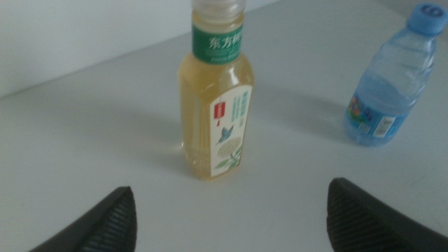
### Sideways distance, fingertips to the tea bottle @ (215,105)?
12 millimetres to the left.

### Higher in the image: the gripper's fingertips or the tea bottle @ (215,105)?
The tea bottle @ (215,105).

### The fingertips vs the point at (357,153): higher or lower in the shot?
Lower.

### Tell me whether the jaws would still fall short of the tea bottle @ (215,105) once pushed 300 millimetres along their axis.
Nope.

